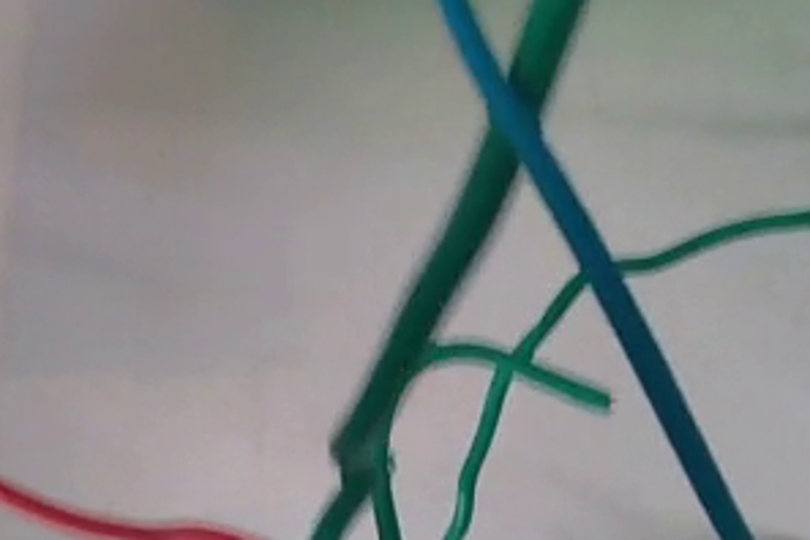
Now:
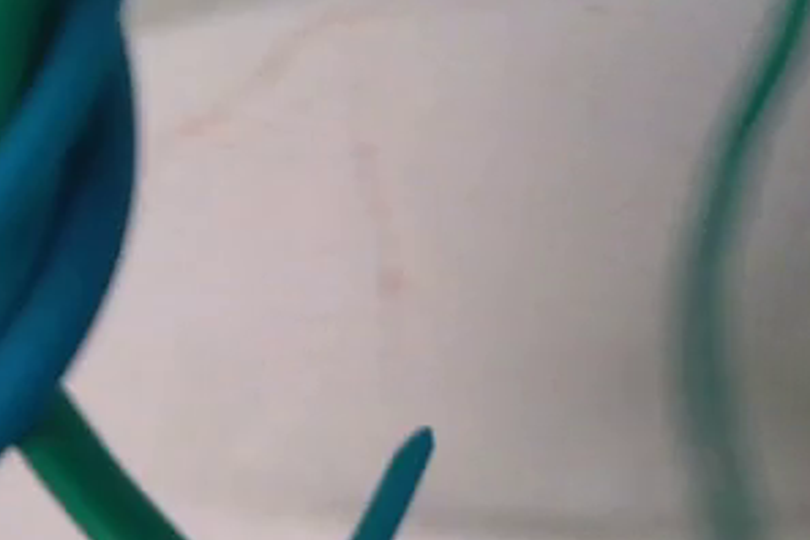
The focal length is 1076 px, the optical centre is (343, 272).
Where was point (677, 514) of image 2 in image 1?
out of view
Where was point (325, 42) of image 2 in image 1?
out of view
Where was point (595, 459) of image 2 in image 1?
out of view
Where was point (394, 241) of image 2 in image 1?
out of view
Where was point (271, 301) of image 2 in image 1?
out of view
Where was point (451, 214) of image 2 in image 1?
out of view
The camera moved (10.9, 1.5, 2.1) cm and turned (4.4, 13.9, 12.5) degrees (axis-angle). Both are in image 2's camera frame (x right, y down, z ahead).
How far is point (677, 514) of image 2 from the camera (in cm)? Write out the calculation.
Same point in image 1: out of view, so can't triangulate
Depth ≈ 11.7 cm
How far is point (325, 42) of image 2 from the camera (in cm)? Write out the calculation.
Same point in image 1: out of view, so can't triangulate
Depth ≈ 14.0 cm
